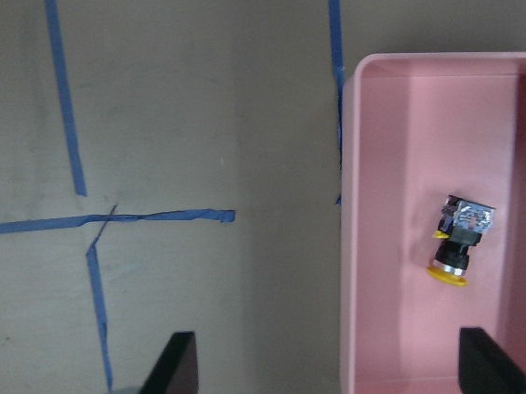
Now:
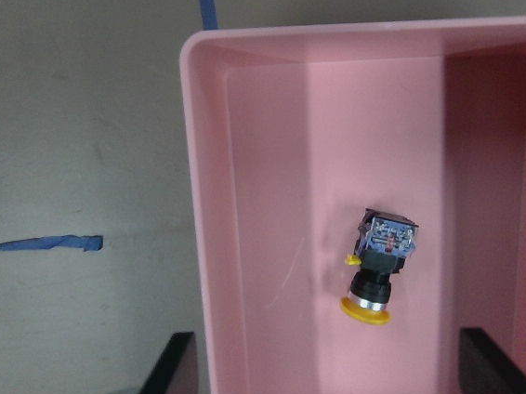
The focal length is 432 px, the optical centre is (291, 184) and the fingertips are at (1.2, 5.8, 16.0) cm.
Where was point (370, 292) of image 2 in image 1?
[454, 260]
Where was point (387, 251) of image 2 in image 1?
[470, 228]
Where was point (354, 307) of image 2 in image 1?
[439, 271]
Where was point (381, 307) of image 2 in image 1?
[462, 272]
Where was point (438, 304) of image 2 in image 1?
[501, 274]
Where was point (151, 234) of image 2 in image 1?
[273, 210]
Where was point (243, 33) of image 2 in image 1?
[394, 57]
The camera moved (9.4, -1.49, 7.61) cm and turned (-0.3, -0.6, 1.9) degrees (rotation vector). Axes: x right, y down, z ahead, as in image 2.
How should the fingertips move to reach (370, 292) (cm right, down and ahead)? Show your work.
In image 1: (454, 260)
Lens distortion: small
Without the rotation = (454, 260) rotated by (0.3, 0.6, -1.9) degrees = (461, 252)
Disparity in x = 461 - 370 = 91 px
Pixels from centre = 461 - 291 = 170 px
Depth = (focal length * move right - pixels from centre * move ahead) / disparity = (432 * 9.4 - 170 * 7.61) / 91 = (4060.8 - 1293.7) / 91 = 2767.1 / 91 = 30.4 cm
Right of the camera = (x - centre x) * depth / focal length = (370 - 291) * 30.4 / 432 = 5.6 cm
Down from the camera = (y - centre y) * depth / focal length = (292 - 184) * 30.4 / 432 = 7.6 cm
Offset = (right, down, depth) - fingertips = (5.6, 7.6, 30.4) - (1.2, 5.8, 16.0) = (4.4, 1.8, 14.4) cm
Between the fingers? no
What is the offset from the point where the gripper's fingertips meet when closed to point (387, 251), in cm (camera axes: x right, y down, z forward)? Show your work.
In image 1: (470, 228)
Lens distortion: small
Without the rotation = (470, 228) rotated by (0.3, 0.6, -1.9) degrees = (477, 220)
Disparity in x = 477 - 387 = 90 px
Pixels from centre = 477 - 291 = 186 px
Depth = (focal length * move right - pixels from centre * move ahead) / disparity = (432 * 9.4 - 186 * 7.61) / 90 = (4060.8 - 1415.46) / 90 = 2645.34 / 90 = 29.4 cm
Right of the camera = (x - centre x) * depth / focal length = (387 - 291) * 29.4 / 432 = 6.5 cm
Down from the camera = (y - centre y) * depth / focal length = (251 - 184) * 29.4 / 432 = 4.6 cm
Offset = (right, down, depth) - fingertips = (6.5, 4.6, 29.4) - (1.2, 5.8, 16.0) = (5.3, -1.2, 13.4) cm
Between the fingers? no
